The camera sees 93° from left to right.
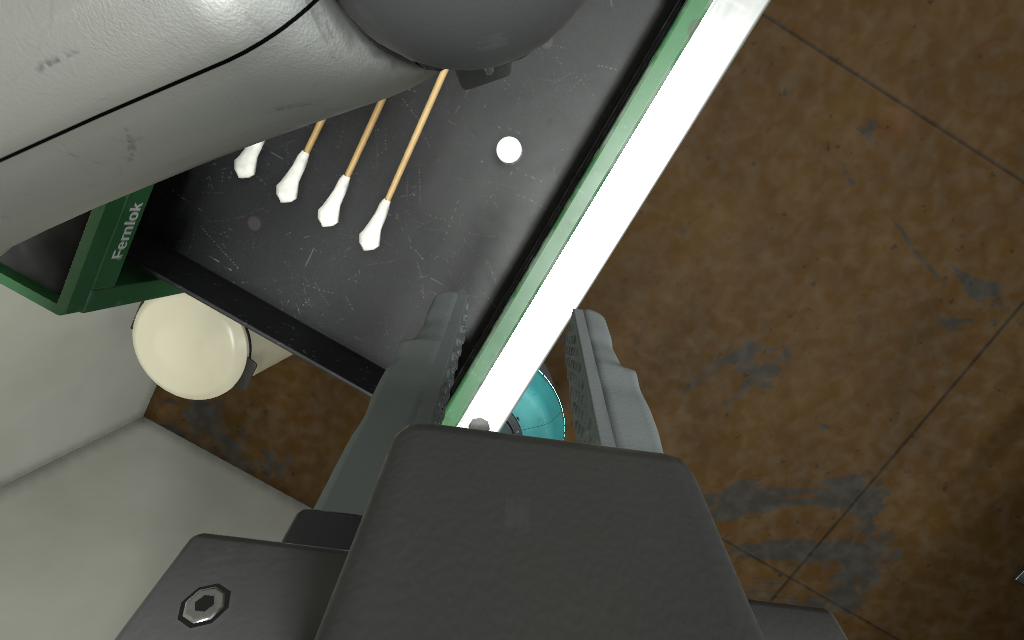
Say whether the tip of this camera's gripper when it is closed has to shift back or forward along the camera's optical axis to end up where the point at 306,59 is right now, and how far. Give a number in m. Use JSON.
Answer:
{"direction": "back", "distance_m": 0.073}

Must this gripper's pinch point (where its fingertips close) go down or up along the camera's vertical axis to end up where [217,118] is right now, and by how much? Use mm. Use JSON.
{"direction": "up", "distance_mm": 43}

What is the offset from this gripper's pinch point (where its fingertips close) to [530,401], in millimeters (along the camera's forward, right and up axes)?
(794, 35, -161)

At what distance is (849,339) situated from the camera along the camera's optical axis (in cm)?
129.3

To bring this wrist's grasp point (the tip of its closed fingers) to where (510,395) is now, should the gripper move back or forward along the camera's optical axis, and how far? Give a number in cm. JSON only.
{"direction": "forward", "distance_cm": 23.2}

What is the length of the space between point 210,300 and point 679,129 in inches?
16.12

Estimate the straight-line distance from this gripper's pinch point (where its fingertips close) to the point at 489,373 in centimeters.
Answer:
23.4

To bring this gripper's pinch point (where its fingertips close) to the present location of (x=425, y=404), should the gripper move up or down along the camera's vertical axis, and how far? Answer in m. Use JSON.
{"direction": "down", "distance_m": 0.018}

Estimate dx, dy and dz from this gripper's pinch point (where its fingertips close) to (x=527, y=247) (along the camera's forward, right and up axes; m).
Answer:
(0.282, 0.012, 0.068)

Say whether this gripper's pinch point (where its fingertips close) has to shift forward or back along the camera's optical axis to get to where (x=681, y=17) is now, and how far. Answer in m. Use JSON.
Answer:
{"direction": "forward", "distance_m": 0.166}

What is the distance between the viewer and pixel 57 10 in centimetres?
8.4

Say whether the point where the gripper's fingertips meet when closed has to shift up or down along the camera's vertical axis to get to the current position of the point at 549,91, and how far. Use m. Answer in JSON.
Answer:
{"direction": "up", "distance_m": 0.200}

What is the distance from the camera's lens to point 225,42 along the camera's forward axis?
0.289 ft

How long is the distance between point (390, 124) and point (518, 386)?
260 millimetres

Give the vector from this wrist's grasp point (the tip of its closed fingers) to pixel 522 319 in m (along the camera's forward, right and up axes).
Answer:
(0.218, 0.006, 0.001)

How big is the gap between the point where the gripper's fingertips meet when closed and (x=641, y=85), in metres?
0.259

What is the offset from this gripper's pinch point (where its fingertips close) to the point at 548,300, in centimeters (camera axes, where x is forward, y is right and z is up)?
(21.4, 2.7, 1.6)

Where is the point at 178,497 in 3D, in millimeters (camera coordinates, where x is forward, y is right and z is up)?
(1286, -886, -472)

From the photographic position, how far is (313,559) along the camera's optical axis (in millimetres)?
58

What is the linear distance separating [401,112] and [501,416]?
0.282m
